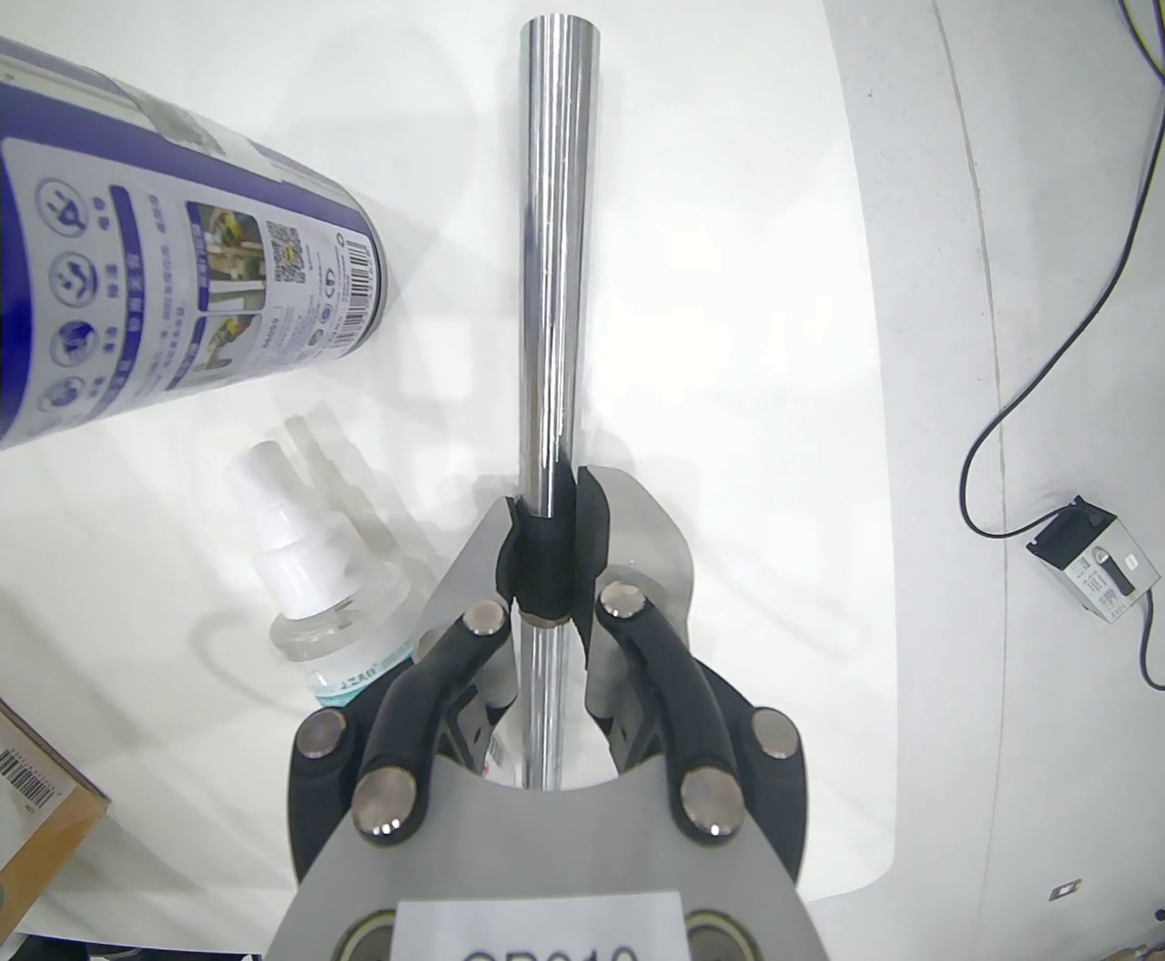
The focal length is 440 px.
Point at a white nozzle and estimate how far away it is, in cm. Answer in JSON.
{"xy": [313, 559], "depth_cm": 11.1}
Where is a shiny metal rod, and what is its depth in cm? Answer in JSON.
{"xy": [560, 48], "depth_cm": 8.0}
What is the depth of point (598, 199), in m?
0.10
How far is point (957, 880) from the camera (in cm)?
98.7
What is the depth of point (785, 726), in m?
0.07
